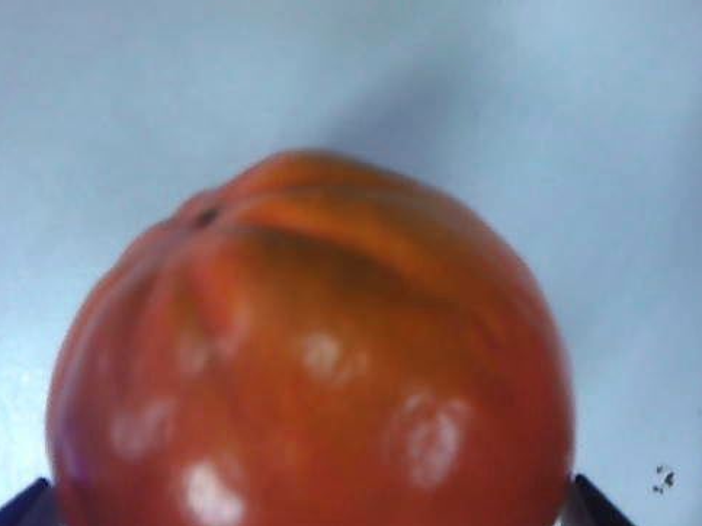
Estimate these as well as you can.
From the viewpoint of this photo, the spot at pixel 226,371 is 86 mm away.
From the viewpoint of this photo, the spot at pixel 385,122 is 145 mm away.
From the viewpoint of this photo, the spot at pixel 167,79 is 146 mm away.
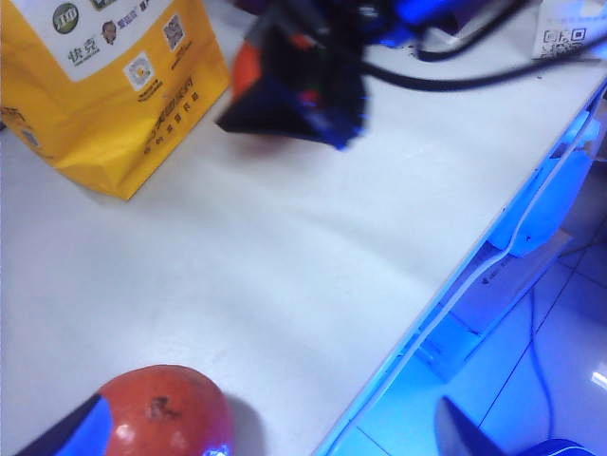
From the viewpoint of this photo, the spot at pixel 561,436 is 804 mm away.
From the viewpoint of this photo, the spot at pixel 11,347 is 287 mm away.
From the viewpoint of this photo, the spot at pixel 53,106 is 261 mm away.
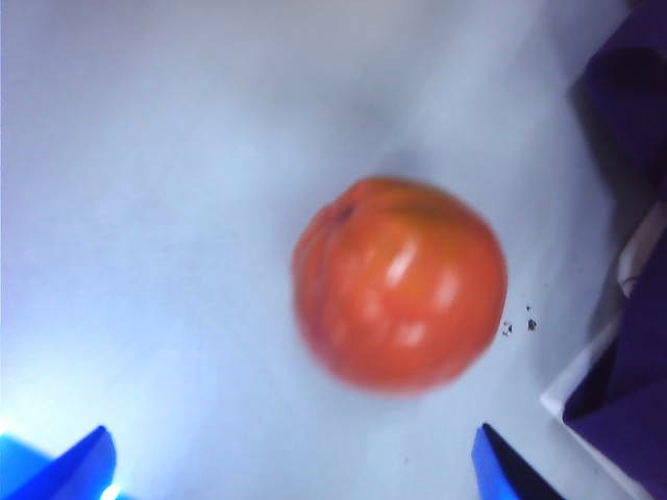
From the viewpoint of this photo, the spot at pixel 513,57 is 222 mm away.
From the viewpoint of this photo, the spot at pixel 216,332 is 210 mm away.
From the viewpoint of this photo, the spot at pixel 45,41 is 205 mm away.
